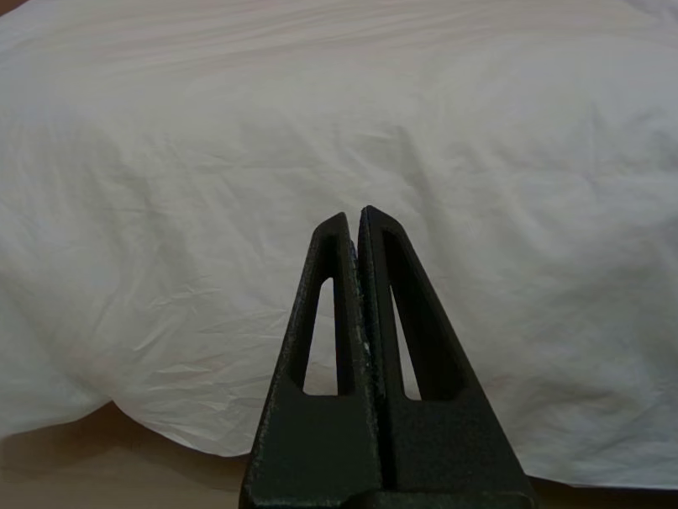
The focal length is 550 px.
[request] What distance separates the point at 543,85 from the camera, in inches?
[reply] 22.9 in
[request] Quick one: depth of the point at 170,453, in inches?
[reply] 35.2 in
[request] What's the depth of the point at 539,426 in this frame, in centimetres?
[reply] 62.5 cm
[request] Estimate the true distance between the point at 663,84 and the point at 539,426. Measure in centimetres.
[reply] 38.2 cm
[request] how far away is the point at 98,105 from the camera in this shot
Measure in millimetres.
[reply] 634 mm
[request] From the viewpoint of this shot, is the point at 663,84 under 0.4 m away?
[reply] No
